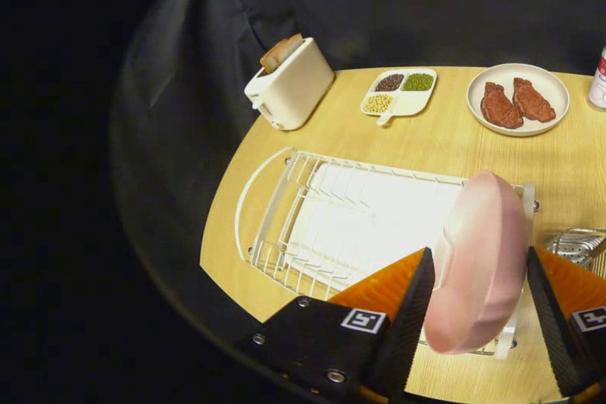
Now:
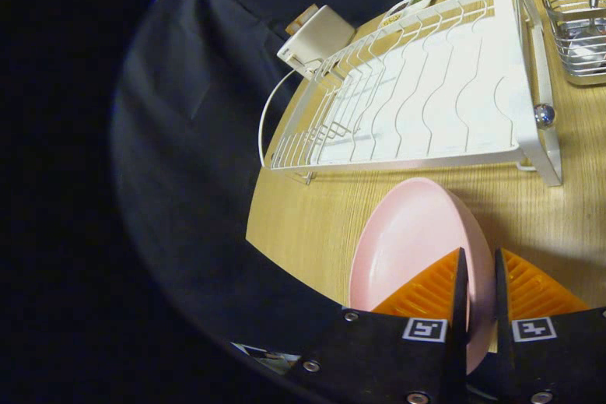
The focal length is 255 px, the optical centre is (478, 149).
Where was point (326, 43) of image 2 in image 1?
[299, 96]
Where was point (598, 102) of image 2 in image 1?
hidden
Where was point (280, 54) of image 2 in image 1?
[249, 94]
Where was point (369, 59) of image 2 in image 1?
[344, 153]
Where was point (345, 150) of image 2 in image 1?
[316, 266]
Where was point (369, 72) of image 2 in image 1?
[342, 177]
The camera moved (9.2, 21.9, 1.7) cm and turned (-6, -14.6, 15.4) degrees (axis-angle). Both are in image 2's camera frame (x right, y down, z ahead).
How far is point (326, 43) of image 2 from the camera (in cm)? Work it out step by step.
In image 1: (299, 96)
Lens distortion: too large to triangulate
Estimated depth: about 52.2 cm
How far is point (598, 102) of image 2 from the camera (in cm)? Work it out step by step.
In image 1: hidden, so can't triangulate
Estimated depth: about 21.7 cm
